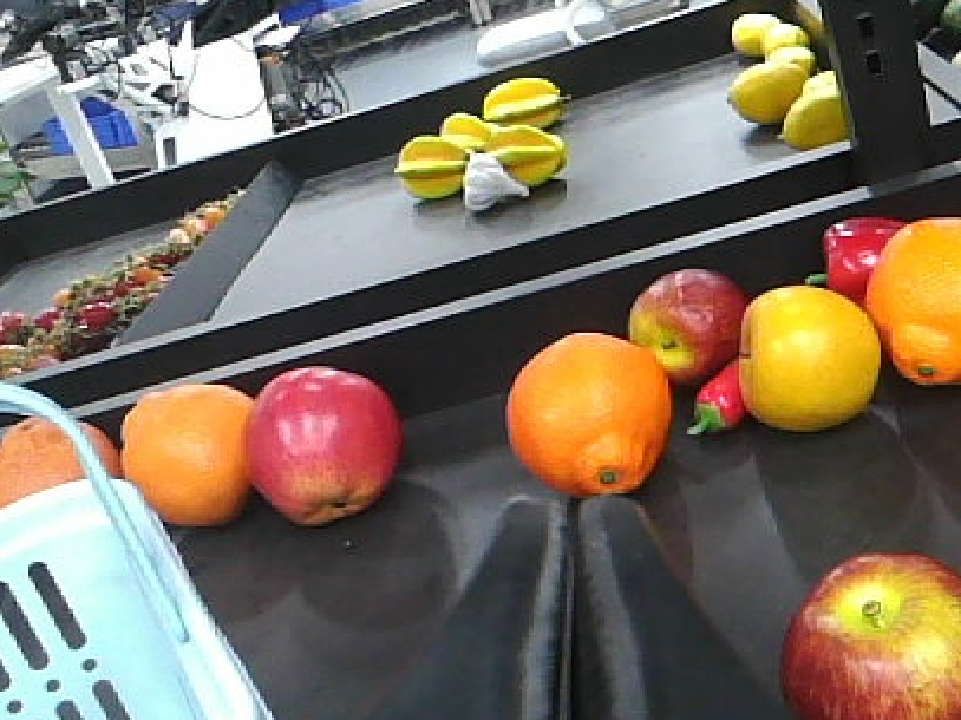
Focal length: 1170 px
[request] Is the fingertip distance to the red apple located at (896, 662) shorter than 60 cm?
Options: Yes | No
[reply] Yes
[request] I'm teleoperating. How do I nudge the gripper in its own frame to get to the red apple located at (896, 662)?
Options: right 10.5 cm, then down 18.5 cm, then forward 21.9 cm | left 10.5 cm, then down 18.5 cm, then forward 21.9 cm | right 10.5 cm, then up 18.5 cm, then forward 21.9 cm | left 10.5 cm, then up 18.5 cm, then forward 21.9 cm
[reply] right 10.5 cm, then down 18.5 cm, then forward 21.9 cm
